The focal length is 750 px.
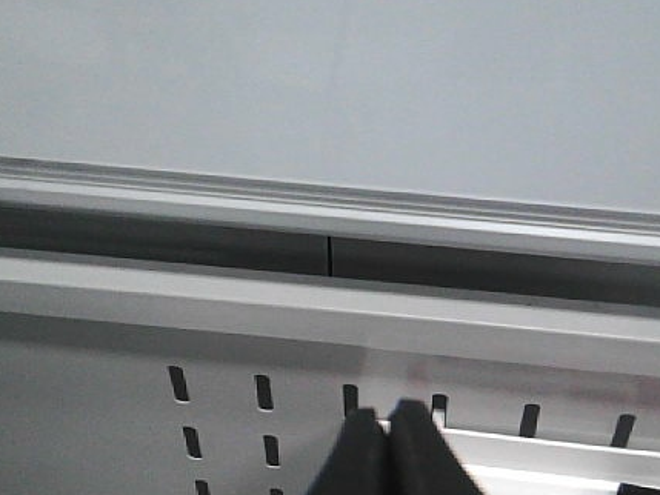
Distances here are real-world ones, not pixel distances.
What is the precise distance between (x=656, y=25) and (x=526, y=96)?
43 millimetres

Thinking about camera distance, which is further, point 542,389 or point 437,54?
point 542,389

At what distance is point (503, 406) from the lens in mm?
341

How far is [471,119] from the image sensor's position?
0.813ft

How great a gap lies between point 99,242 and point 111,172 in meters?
0.04

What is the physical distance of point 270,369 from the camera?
1.133 ft

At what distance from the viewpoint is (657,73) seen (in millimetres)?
227

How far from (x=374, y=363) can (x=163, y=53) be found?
0.524ft

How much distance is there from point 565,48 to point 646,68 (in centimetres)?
2.6

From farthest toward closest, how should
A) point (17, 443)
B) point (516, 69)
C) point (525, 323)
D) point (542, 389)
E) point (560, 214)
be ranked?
point (17, 443) > point (542, 389) > point (525, 323) > point (560, 214) > point (516, 69)

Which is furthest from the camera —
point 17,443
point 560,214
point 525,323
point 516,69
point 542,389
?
point 17,443

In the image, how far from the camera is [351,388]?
34.8 centimetres

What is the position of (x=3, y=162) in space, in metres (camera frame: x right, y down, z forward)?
(-0.120, -0.031, 0.292)

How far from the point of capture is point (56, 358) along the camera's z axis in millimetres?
361

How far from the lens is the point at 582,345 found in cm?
29.5

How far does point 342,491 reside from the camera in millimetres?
86

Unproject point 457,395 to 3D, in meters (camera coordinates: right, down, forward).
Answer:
(0.059, 0.068, 0.342)

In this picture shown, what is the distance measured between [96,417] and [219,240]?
13.7 cm

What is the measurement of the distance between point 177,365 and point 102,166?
107mm

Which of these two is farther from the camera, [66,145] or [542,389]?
[542,389]

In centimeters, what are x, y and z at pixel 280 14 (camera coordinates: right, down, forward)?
(-1.5, -7.2, 23.8)

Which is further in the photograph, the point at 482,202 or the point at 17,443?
the point at 17,443

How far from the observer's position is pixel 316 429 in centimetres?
36.7
